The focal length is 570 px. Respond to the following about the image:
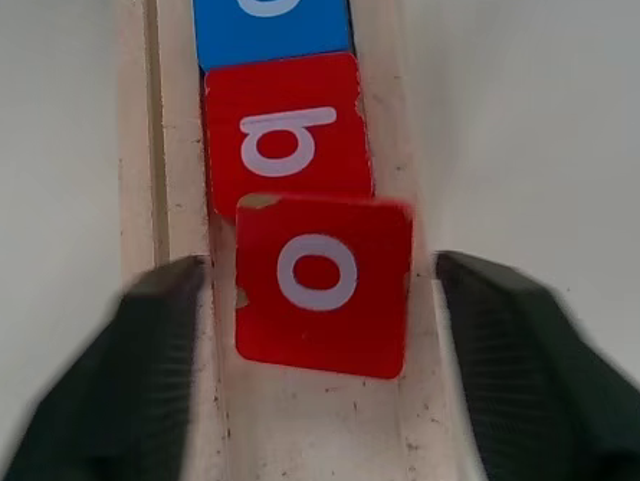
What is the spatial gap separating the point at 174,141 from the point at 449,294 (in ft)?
0.205

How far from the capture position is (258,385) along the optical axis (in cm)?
11.1

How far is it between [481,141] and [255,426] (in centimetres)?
7.8

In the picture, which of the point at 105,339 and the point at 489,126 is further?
the point at 489,126

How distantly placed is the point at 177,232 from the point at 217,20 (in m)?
0.043

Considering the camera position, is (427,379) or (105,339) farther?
(427,379)

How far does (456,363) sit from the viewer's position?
0.364 ft

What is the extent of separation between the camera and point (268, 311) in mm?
100

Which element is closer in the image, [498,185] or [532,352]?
[532,352]

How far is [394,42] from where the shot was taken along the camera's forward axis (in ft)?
0.379

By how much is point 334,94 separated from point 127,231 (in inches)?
1.93

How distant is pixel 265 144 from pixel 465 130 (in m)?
0.049

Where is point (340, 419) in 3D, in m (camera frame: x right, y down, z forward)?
(0.004, 0.034, 0.108)

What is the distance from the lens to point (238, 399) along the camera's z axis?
112mm

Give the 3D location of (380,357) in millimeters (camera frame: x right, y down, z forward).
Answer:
(10, 20, 97)

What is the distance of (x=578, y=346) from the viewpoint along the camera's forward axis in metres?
0.072

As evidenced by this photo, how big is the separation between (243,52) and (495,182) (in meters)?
0.061

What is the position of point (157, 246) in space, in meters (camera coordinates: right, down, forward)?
(-0.033, 0.001, 0.113)

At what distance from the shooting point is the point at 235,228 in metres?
0.110

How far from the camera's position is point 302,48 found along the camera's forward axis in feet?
0.346

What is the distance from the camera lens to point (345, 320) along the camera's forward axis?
3.85 inches
